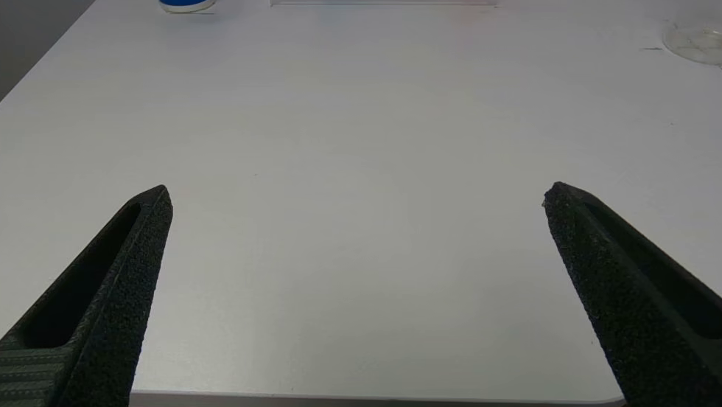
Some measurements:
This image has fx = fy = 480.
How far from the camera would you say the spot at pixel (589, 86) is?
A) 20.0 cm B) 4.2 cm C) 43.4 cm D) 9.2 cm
C
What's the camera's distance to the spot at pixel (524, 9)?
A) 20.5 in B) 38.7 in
A
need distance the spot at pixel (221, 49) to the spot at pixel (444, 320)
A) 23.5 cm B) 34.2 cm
B
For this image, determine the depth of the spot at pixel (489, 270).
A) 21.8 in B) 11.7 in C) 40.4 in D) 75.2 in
B
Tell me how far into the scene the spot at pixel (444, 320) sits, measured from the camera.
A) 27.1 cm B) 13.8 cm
A
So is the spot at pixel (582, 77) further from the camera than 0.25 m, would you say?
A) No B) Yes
B
